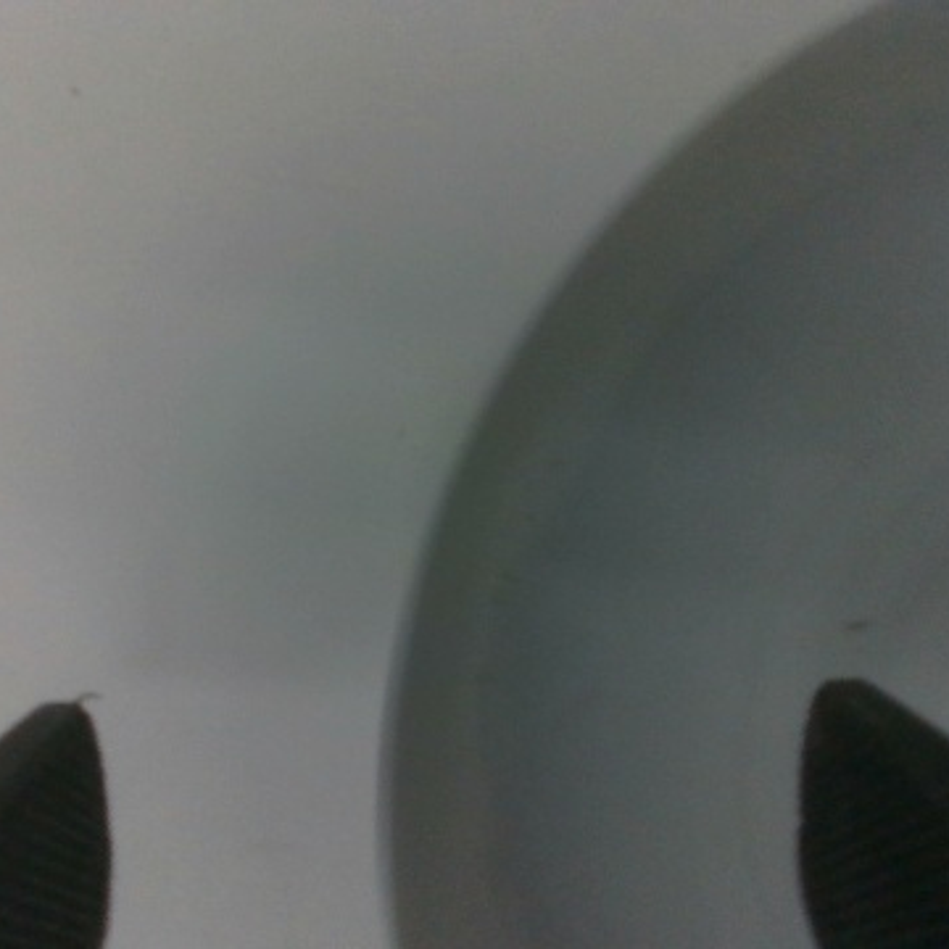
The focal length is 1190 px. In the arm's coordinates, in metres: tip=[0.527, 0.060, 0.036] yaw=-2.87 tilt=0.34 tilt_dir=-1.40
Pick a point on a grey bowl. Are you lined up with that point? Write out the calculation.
Grey bowl: pixel (836, 396)
Spot straight below the gripper: (449, 707)
Gap right in the picture: about 0.048 m
Gap up in the picture: about 0.035 m
Picture right, in the arm's axes = (cos(yaw), sin(yaw)) = (cos(-2.87), sin(-2.87)) = (-0.963, -0.268)
Picture up, in the arm's axes = (-sin(yaw), cos(yaw)) = (0.268, -0.963)
Move = gap right * picture right + gap up * picture up = 0.048 * (-0.963, -0.268) + 0.035 * (0.268, -0.963) = (-0.037, -0.047) m
Goal = tip + move = (0.527, 0.060) + (-0.037, -0.047) = (0.490, 0.013) m
Length of the move = sqrt((-0.037)^2 + (-0.047)^2) = 0.060 m
Lined up (within 0.02 m)? 0.060 >= 0.02, so no
